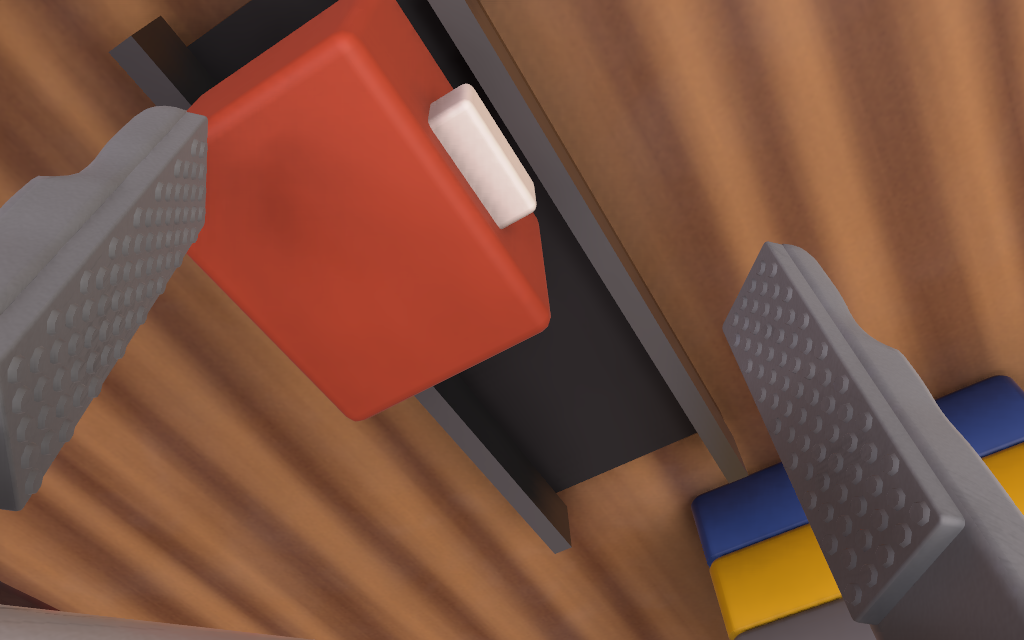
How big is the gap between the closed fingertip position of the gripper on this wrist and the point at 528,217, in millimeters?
63

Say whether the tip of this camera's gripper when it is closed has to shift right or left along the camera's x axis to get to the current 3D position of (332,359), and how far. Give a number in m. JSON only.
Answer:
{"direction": "left", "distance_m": 0.039}

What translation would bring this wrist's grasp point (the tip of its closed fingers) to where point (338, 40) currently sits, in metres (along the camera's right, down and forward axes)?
(-0.028, -0.035, -0.005)

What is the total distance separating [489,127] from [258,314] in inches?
2.64

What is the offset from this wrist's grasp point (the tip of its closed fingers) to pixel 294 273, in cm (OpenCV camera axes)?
(-4.4, 0.6, 2.1)

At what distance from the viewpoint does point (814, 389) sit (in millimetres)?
122

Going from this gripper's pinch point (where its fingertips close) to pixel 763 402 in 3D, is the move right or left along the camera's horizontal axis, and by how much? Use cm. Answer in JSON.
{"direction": "right", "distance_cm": 5.0}

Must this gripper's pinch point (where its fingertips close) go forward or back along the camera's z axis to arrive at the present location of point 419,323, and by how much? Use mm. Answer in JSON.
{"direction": "forward", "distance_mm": 30}

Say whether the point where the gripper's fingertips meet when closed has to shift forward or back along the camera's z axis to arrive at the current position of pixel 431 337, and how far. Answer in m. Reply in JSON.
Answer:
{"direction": "forward", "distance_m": 0.032}

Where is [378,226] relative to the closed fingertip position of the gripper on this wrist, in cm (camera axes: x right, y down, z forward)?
(-2.4, -0.3, 1.5)

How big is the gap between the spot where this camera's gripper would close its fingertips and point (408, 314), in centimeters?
3.8

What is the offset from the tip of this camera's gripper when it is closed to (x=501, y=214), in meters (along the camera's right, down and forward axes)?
(0.002, -0.007, 0.024)

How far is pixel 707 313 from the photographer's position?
0.931 ft

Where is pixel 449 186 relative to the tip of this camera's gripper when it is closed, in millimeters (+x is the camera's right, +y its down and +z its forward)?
(-9, -11, 11)

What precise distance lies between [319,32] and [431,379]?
0.08 m

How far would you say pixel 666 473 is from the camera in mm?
332

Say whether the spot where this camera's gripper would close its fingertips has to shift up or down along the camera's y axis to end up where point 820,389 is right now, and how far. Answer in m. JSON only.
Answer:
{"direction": "down", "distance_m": 0.028}

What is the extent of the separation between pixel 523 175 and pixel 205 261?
7.2cm

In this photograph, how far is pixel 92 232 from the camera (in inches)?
3.73

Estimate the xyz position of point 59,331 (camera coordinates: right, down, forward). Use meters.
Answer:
(-0.051, 0.001, 0.085)
